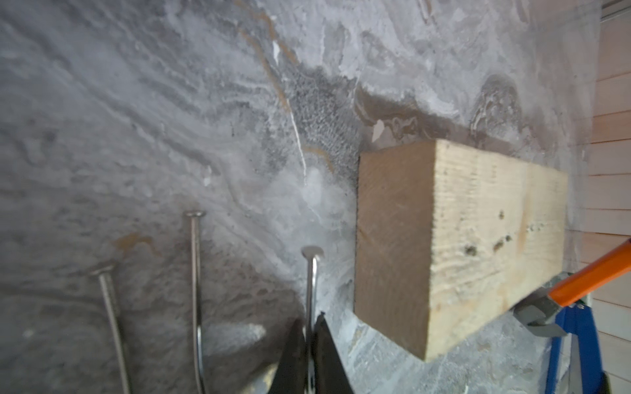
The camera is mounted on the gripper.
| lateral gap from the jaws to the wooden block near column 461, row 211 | right: 5.9 centimetres |
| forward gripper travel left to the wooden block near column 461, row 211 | 1.3 centimetres |
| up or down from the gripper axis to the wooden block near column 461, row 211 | up |
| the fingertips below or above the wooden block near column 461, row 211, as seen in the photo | below |
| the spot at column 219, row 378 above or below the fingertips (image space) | below |
